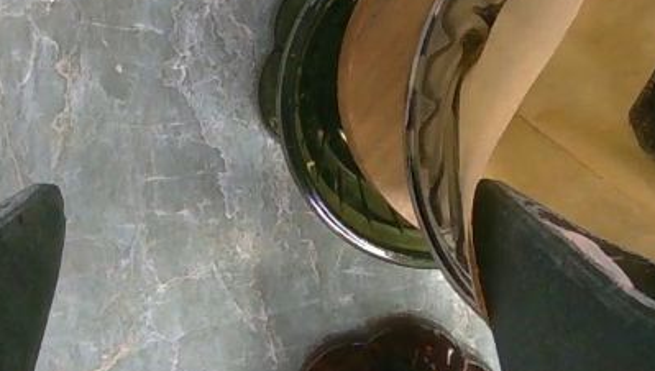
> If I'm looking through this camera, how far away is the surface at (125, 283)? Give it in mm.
304 mm
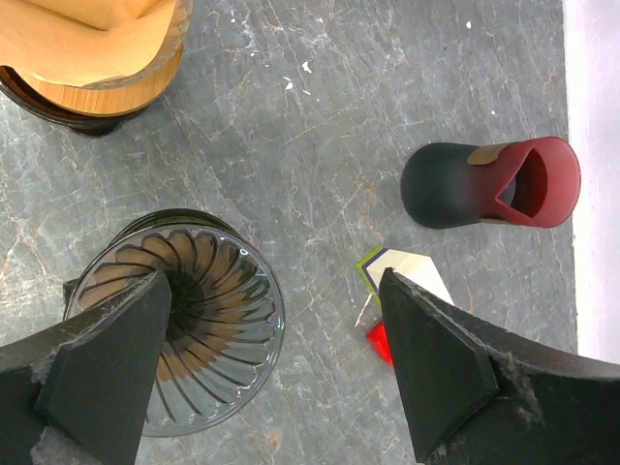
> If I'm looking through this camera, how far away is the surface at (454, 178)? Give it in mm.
384 mm
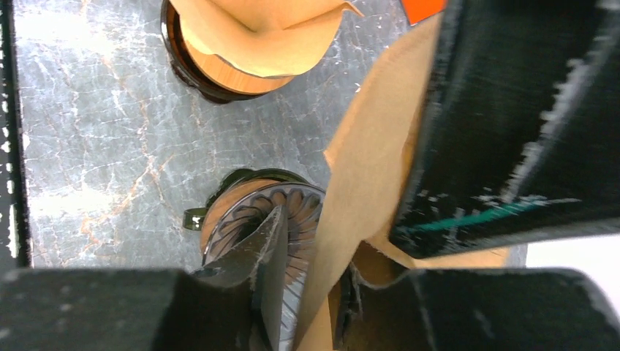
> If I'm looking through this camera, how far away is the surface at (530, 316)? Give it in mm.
31 mm
